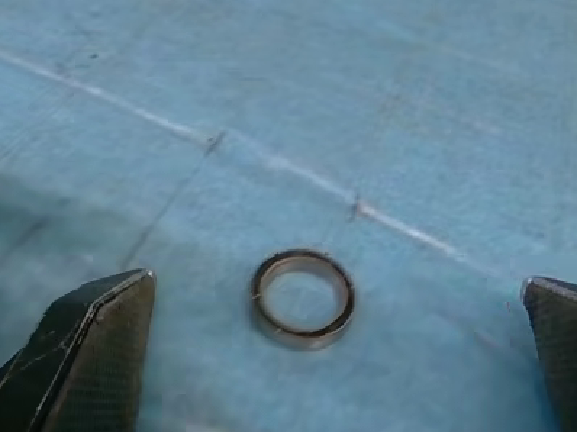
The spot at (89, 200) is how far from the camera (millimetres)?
117 mm
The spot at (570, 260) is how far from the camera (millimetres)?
120 mm
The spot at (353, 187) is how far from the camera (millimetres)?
128 mm
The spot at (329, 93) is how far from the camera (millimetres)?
149 mm
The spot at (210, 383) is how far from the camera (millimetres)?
93 mm
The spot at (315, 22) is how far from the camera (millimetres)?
170 mm
